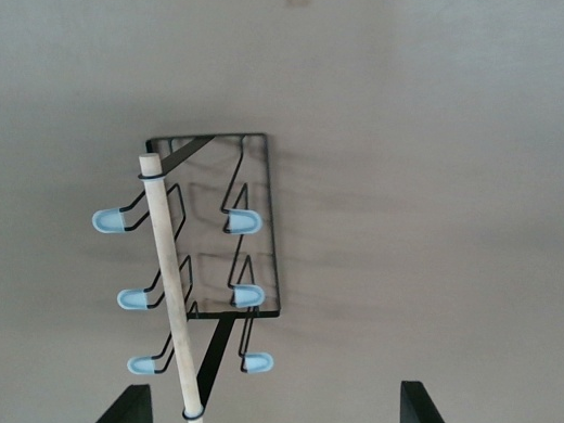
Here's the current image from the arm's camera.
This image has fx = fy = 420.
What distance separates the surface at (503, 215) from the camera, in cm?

~46.9 centimetres

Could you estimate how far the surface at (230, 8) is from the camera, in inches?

~16.6 inches

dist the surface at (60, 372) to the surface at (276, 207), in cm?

~39.6 centimetres

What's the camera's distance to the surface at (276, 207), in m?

~0.487 metres

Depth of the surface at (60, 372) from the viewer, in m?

~0.593 metres

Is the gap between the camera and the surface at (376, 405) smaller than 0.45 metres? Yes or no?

no

